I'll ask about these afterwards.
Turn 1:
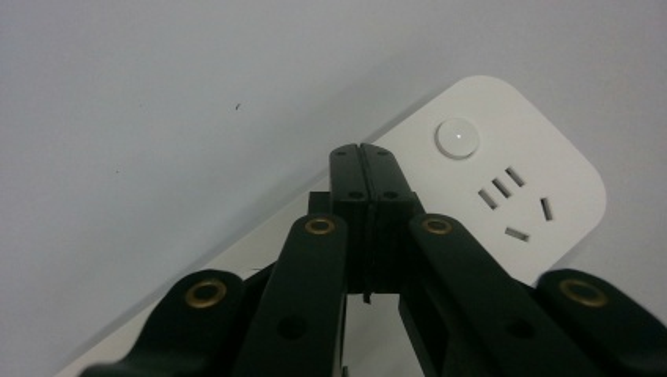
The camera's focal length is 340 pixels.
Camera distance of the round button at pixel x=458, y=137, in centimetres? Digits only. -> 11.7
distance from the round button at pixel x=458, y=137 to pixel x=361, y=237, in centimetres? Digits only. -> 5.8
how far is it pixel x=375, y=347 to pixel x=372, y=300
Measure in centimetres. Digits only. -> 1.4
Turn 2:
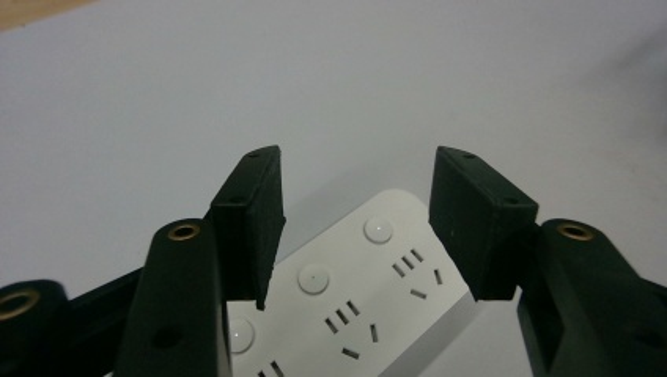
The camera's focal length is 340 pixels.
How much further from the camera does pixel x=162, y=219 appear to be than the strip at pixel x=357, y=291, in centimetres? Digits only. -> 5.0
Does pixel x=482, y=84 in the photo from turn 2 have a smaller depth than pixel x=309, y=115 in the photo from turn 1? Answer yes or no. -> No.
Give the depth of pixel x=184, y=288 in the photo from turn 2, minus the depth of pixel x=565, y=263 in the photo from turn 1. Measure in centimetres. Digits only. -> -7.6
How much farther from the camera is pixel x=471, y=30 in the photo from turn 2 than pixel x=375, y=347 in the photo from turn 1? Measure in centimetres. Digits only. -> 22.0
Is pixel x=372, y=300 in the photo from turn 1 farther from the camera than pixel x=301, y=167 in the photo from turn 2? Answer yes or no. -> No.
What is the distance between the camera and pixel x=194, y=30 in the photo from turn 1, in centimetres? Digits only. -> 16.9
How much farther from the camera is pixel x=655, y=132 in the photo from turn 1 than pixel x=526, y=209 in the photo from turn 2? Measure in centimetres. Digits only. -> 7.4
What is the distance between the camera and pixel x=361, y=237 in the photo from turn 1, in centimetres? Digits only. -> 8.3
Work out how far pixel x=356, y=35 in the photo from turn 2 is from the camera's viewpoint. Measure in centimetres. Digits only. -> 31.4
